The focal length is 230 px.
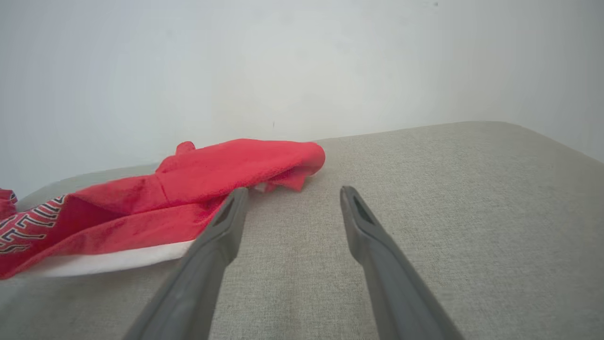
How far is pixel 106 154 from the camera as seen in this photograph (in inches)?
26.27

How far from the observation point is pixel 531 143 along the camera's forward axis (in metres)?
0.32

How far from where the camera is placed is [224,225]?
3.40 inches

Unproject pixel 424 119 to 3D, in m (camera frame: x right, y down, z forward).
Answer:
(0.297, -0.173, 0.566)

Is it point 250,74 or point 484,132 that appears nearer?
point 484,132

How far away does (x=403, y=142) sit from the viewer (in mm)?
375

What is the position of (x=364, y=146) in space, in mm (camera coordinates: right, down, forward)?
(101, -72, 383)

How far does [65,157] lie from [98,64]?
344mm

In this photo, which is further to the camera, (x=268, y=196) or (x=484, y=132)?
(x=484, y=132)

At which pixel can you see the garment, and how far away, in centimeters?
(212,170), 27.2 centimeters

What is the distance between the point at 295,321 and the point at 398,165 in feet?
0.76

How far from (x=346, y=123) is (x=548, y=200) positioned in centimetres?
43.0

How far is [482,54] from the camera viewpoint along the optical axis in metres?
0.49

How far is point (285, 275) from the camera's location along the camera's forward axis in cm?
19.3

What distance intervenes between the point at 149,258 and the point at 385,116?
55.7 centimetres

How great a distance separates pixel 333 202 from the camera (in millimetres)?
258

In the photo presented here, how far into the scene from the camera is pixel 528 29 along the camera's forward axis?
45.3cm

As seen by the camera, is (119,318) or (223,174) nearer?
(119,318)
